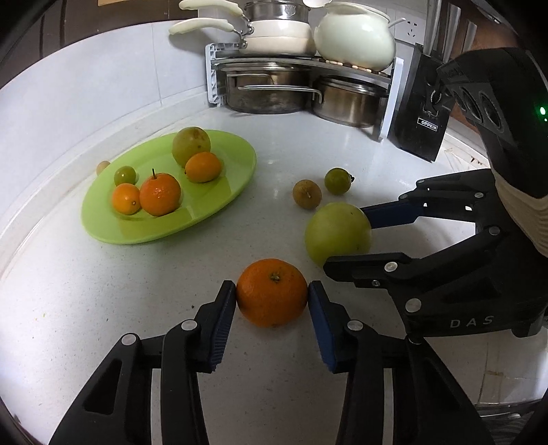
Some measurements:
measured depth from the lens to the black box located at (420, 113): 0.259 m
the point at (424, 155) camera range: 0.300 m
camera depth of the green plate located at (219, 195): 0.182 m
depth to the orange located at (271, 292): 0.104 m
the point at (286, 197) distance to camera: 0.206 m
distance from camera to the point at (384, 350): 0.064 m
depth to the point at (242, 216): 0.187 m
